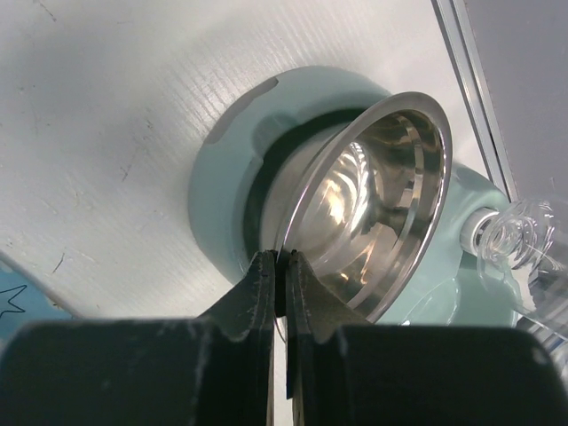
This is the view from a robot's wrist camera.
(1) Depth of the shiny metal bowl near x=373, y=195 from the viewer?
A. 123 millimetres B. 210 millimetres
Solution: B
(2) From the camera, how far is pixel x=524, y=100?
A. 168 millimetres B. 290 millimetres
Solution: B
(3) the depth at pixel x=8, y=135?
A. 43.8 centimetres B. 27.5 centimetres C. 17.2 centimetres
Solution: C
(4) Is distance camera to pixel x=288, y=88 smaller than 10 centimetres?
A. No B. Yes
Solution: A
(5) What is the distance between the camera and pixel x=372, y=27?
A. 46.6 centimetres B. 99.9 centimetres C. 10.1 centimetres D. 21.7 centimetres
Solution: D
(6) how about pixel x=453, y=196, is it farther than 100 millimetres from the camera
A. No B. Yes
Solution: B
